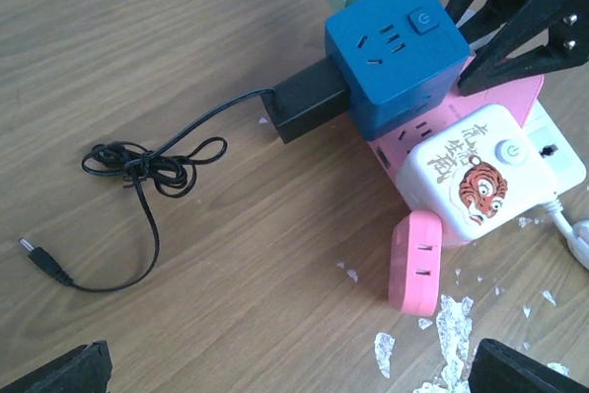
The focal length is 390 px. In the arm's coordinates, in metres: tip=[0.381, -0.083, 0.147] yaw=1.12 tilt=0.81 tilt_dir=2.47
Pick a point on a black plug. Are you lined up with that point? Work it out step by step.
Black plug: pixel (307, 101)
Where the gripper would land if it went straight down: (235, 366)
Error right in the picture ≈ 0.032 m
Error up in the picture ≈ 0.144 m
Picture right, in the arm's axes = (cos(yaw), sin(yaw)) = (cos(1.12), sin(1.12)) = (0.436, 0.900)
Picture up, in the arm's axes = (-sin(yaw), cos(yaw)) = (-0.900, 0.436)
Move = error right * picture right + error up * picture up = 0.032 * (0.436, 0.900) + 0.144 * (-0.900, 0.436) = (-0.116, 0.092) m
New position = tip + move = (0.381, -0.083) + (-0.116, 0.092) = (0.265, 0.009) m
Distance to move = sqrt((-0.116)^2 + 0.092^2) = 0.148 m
Lined up (within 0.02 m)? 0.148 >= 0.02, so no
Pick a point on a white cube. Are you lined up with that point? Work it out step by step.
White cube: pixel (475, 175)
Where the gripper would land if it went straight down: (235, 366)
Error right in the picture ≈ 0.108 m
Error up in the picture ≈ 0.088 m
Picture right, in the arm's axes = (cos(yaw), sin(yaw)) = (cos(1.12), sin(1.12)) = (0.436, 0.900)
Picture up, in the arm's axes = (-sin(yaw), cos(yaw)) = (-0.900, 0.436)
Move = error right * picture right + error up * picture up = 0.108 * (0.436, 0.900) + 0.088 * (-0.900, 0.436) = (-0.032, 0.136) m
New position = tip + move = (0.381, -0.083) + (-0.032, 0.136) = (0.349, 0.053) m
Distance to move = sqrt((-0.032)^2 + 0.136^2) = 0.140 m
Lined up (within 0.02 m)? 0.140 >= 0.02, so no
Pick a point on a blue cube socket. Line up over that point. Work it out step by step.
Blue cube socket: pixel (396, 56)
Where the gripper would land if it went straight down: (235, 366)
Error right in the picture ≈ 0.070 m
Error up in the picture ≈ 0.153 m
Picture right, in the arm's axes = (cos(yaw), sin(yaw)) = (cos(1.12), sin(1.12)) = (0.436, 0.900)
Picture up, in the arm's axes = (-sin(yaw), cos(yaw)) = (-0.900, 0.436)
Move = error right * picture right + error up * picture up = 0.070 * (0.436, 0.900) + 0.153 * (-0.900, 0.436) = (-0.107, 0.130) m
New position = tip + move = (0.381, -0.083) + (-0.107, 0.130) = (0.274, 0.047) m
Distance to move = sqrt((-0.107)^2 + 0.130^2) = 0.168 m
Already lined up (within 0.02 m)? 0.168 >= 0.02, so no
